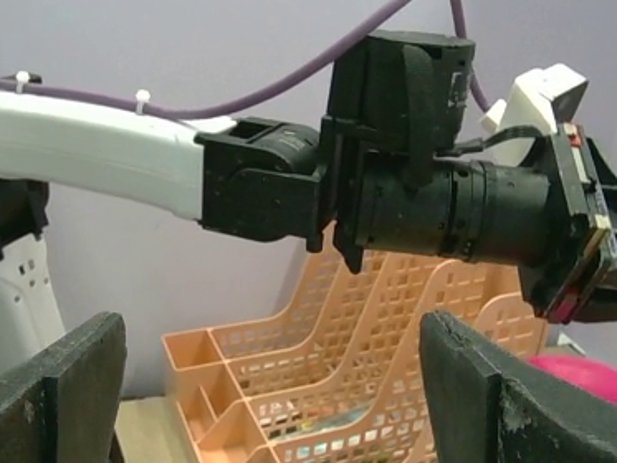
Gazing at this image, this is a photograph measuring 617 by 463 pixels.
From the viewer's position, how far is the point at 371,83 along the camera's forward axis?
34.2 cm

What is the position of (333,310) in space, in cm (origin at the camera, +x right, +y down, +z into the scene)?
(3.1, 10.1, 83.6)

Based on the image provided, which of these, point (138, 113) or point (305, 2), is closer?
point (138, 113)

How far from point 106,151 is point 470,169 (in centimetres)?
21.6

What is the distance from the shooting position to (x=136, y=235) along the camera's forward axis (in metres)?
0.826

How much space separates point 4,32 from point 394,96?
0.541 metres

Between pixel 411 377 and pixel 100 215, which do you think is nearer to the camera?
pixel 411 377

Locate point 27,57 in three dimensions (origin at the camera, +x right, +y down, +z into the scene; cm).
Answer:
(-31.4, -19.4, 71.3)

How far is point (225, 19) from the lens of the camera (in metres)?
0.759

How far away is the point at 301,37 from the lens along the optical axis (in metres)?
0.793

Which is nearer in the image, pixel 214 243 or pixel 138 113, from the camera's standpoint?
pixel 138 113

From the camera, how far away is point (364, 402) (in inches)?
31.67

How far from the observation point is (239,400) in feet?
2.362

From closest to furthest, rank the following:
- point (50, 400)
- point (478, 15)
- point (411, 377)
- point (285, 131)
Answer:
point (50, 400)
point (285, 131)
point (411, 377)
point (478, 15)

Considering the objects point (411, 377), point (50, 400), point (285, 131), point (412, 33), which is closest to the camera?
point (50, 400)

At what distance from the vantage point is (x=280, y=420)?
2.542ft

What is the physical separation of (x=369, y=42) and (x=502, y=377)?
0.867ft

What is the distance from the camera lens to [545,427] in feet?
0.269

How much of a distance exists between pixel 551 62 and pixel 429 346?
0.856m

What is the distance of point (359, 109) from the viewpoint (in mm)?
351

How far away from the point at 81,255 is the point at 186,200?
481 millimetres

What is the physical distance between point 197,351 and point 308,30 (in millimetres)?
434

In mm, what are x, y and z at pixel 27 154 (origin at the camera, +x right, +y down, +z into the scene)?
(-183, -50, 414)
